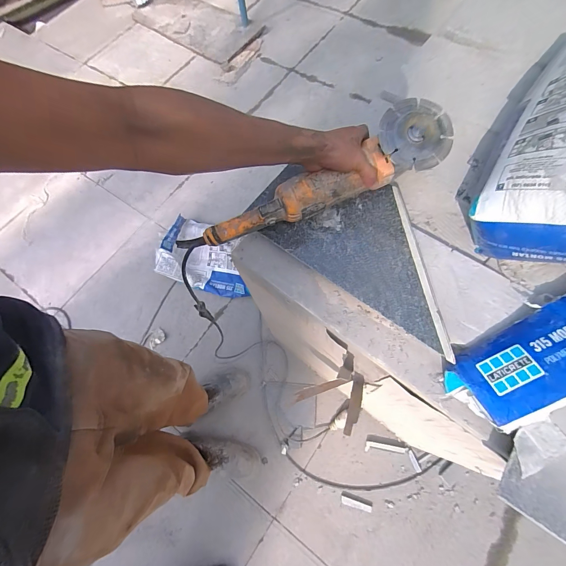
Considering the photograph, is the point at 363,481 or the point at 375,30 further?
the point at 375,30

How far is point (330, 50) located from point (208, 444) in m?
1.949

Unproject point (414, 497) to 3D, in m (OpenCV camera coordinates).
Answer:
(0.418, 0.685, 0.988)

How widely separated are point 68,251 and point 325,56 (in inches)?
65.50

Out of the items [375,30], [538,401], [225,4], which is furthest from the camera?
[225,4]

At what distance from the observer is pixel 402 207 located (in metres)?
0.516

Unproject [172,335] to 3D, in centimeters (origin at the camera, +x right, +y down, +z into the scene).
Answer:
(-45.0, 21.4, 126.2)

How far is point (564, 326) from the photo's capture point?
0.397 metres

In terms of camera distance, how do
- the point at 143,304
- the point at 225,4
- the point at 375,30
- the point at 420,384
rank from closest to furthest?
the point at 420,384
the point at 143,304
the point at 375,30
the point at 225,4

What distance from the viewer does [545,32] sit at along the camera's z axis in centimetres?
60.7

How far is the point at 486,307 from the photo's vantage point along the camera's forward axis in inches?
17.97

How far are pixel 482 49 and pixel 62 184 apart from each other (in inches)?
73.04

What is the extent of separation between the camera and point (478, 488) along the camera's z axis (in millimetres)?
977

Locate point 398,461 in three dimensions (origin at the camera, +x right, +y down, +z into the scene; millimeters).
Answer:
(383, 592, 1027)

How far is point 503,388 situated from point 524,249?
0.188 metres

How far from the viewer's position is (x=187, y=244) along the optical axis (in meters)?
0.491

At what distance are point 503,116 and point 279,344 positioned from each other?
921mm

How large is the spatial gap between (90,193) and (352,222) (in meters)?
1.567

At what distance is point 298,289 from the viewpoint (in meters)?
0.518

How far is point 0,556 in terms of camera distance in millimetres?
194

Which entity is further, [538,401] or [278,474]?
[278,474]

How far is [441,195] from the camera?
1.780 ft

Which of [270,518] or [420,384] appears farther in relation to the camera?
[270,518]
